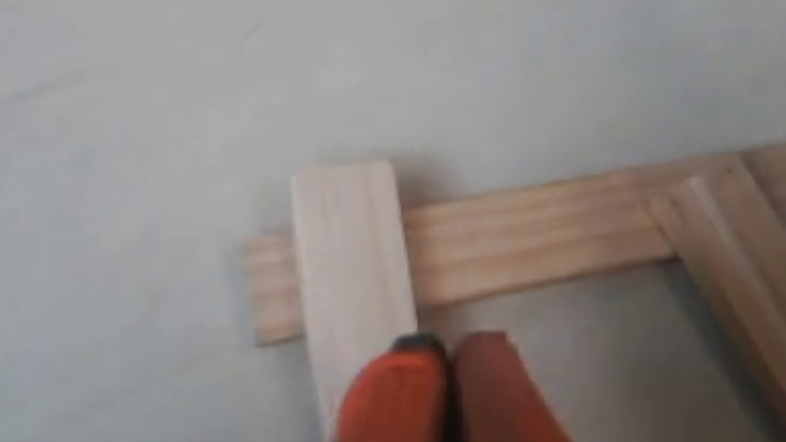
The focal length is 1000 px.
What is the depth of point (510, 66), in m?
0.20
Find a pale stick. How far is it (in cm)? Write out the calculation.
Position in the image: (355, 277)
Opposite edges: (302, 306), (411, 290)
Size in pixels = sqrt((411 - 302)^2 + (306 - 290)^2) = 110 px
Physical size ≈ 1.8 cm
Distance from the camera = focal length * physical size / size in pixels = 1000 * 1.8 / 110 = 16.4 cm
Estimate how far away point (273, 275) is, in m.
0.17
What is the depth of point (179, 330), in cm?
16.7
